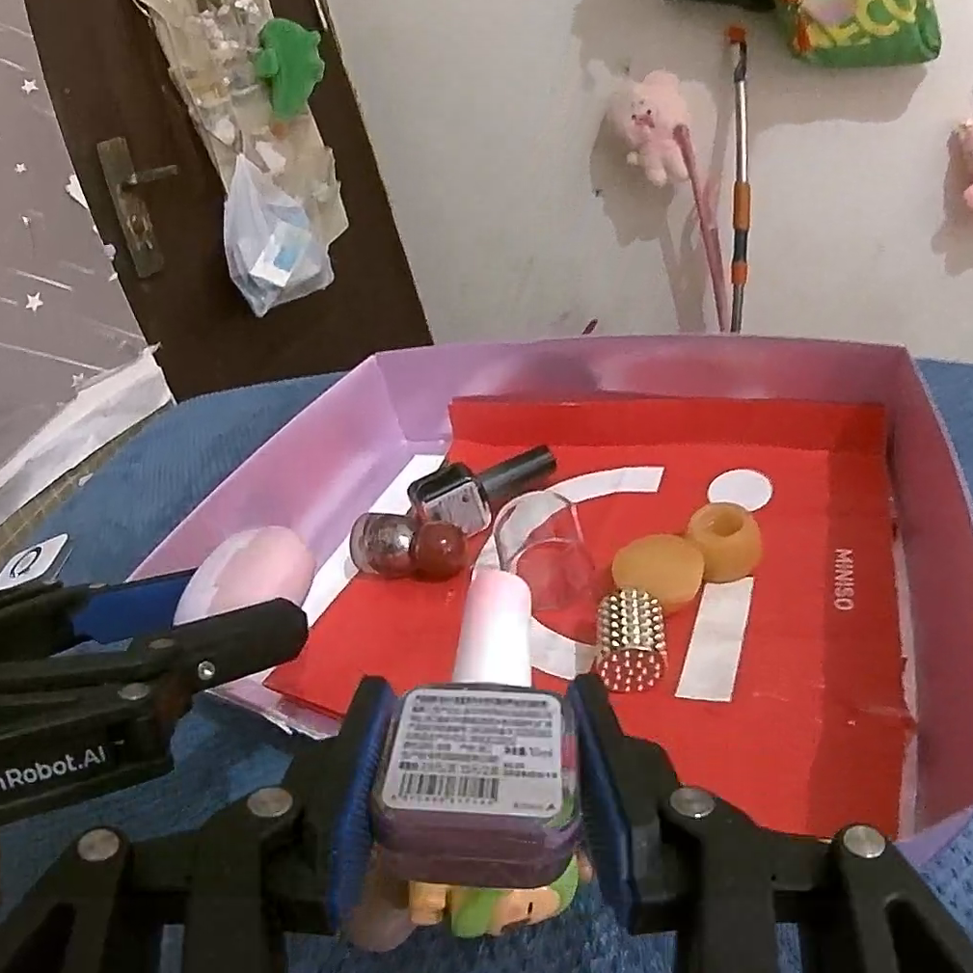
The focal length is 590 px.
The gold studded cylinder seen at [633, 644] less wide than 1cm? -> No.
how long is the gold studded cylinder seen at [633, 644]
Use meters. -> 0.04m.
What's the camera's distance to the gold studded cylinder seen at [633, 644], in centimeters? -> 20cm.
